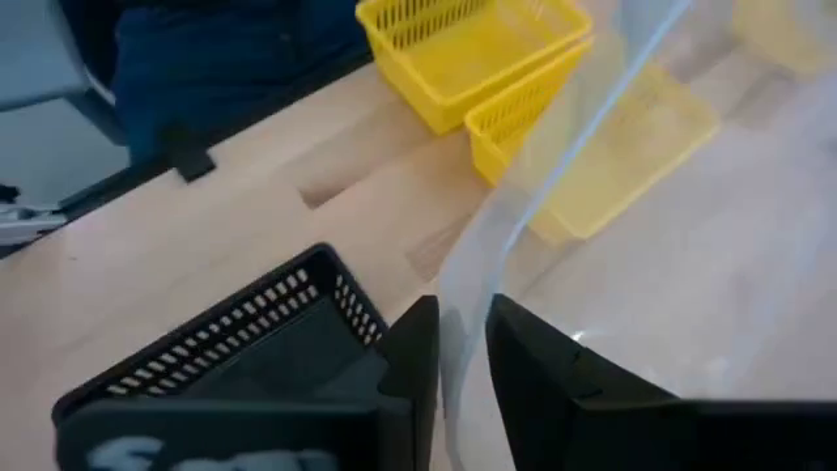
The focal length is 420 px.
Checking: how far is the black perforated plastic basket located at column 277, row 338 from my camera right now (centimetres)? Roughly 27.0cm.
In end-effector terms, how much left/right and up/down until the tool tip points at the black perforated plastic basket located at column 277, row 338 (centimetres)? Left: 10.2cm; down: 9.9cm.
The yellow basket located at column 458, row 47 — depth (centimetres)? Roughly 36.6cm.
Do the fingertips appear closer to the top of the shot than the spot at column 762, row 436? Yes.
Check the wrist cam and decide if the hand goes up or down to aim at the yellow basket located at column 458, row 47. Up.
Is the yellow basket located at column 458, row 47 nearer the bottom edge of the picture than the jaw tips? No.
